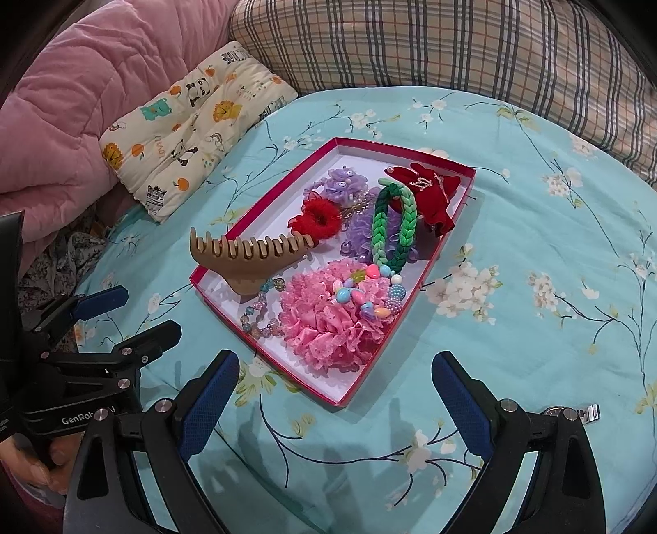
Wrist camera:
The picture puts the spot at (338, 161) at a depth of 339 mm.
The picture puts the spot at (253, 92) at a depth of 418 mm.
The picture puts the spot at (433, 145) at a depth of 300 mm.
The picture puts the spot at (269, 346) at a depth of 216 mm.
The picture puts the spot at (355, 249) at a depth of 234 mm.
